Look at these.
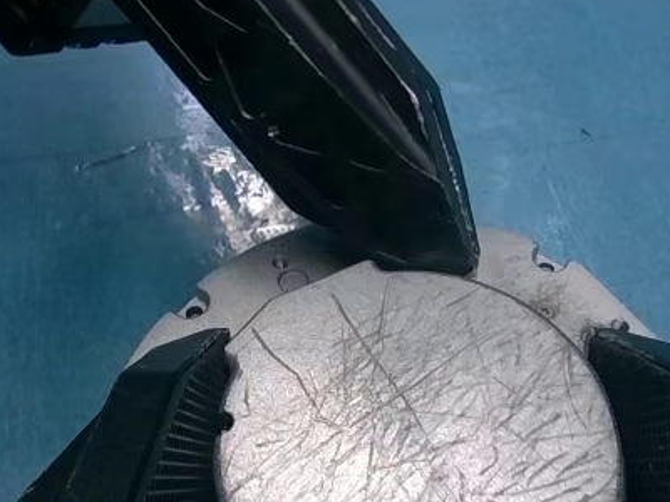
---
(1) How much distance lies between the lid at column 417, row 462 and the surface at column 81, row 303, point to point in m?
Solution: 0.099 m
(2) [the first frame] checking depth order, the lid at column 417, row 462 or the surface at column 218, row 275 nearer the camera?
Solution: the lid at column 417, row 462
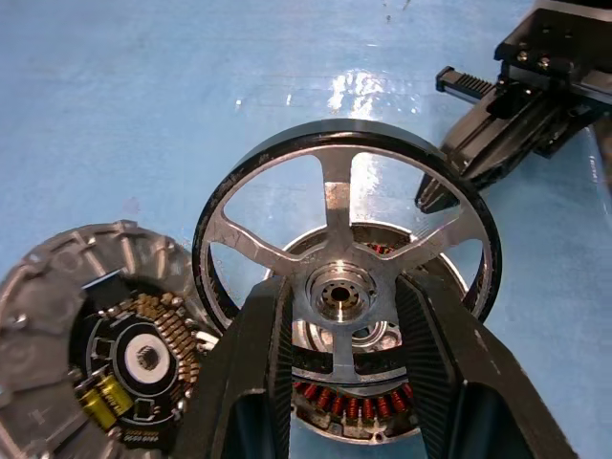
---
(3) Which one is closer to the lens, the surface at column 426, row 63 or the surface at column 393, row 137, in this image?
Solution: the surface at column 393, row 137
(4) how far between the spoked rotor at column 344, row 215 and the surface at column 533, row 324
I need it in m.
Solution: 0.144 m
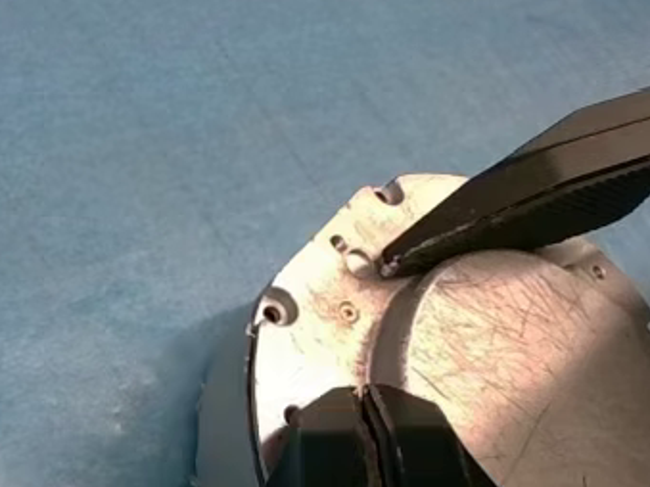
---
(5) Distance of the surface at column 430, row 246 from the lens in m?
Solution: 0.124 m
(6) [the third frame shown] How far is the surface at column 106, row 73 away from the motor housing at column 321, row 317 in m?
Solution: 0.096 m
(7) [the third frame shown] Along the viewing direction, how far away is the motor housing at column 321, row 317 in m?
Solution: 0.113 m
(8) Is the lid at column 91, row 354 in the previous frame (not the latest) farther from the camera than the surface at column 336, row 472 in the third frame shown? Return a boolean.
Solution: true
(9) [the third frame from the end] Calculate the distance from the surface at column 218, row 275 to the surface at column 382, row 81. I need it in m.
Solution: 0.042 m
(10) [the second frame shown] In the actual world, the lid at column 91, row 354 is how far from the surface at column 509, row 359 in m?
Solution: 0.102 m
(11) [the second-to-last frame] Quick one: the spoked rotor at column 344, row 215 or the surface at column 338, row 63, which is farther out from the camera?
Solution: the surface at column 338, row 63
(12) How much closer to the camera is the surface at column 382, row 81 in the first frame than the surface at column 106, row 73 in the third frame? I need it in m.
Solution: 0.080 m
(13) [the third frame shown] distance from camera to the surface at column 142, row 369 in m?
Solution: 0.141 m
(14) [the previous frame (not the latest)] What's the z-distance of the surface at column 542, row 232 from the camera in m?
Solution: 0.205 m
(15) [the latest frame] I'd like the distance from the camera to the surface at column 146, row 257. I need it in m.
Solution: 0.156 m
